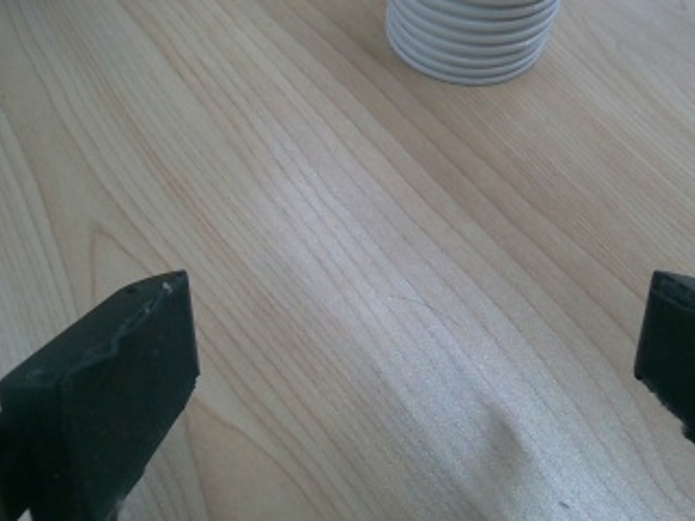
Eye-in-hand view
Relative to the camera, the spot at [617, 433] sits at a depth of 0.131 meters.
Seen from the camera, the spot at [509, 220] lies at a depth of 0.166 meters.
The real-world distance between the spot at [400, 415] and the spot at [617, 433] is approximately 0.063 meters.
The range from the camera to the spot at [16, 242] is 0.165 meters.
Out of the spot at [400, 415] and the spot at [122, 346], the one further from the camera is the spot at [400, 415].
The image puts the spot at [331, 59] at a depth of 0.207 meters.
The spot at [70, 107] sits 0.195 meters from the camera.
